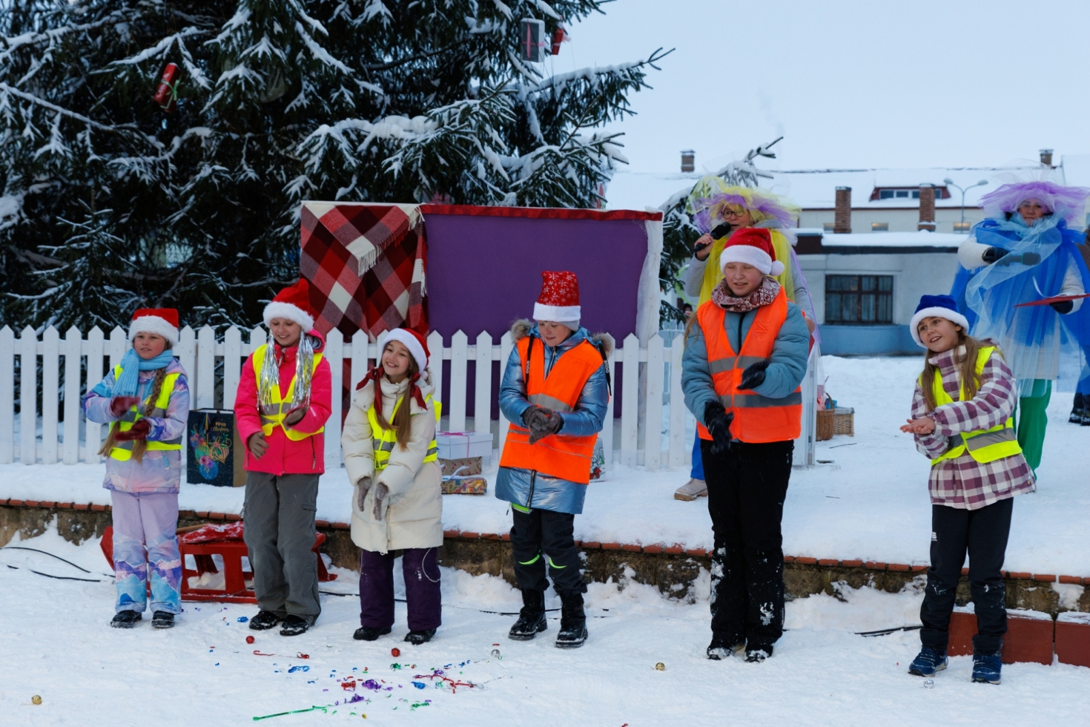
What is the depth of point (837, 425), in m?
8.31
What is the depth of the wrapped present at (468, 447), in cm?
588.7
